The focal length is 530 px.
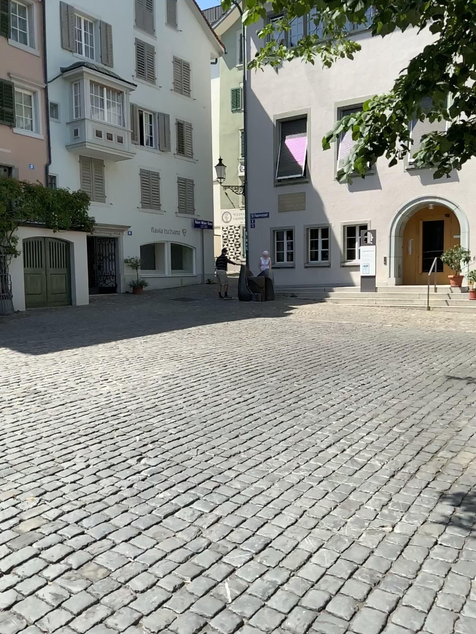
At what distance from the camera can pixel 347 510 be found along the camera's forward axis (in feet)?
10.4

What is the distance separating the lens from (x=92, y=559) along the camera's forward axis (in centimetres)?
272

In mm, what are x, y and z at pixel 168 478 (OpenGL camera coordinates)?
(-501, -1159, -3760)

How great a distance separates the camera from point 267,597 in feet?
7.84

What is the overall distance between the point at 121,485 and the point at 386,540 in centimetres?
180

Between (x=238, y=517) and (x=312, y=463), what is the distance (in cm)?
99

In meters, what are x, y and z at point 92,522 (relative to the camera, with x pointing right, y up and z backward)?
(-0.87, -1.22, -3.12)

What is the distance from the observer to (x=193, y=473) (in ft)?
12.6

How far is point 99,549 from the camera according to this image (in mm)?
2816

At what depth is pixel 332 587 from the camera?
2.46 m

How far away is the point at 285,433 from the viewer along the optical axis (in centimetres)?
463

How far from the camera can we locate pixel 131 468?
395cm

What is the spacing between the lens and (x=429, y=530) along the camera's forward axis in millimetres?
2918

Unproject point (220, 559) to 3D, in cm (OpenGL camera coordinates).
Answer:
(-9, -125, -269)
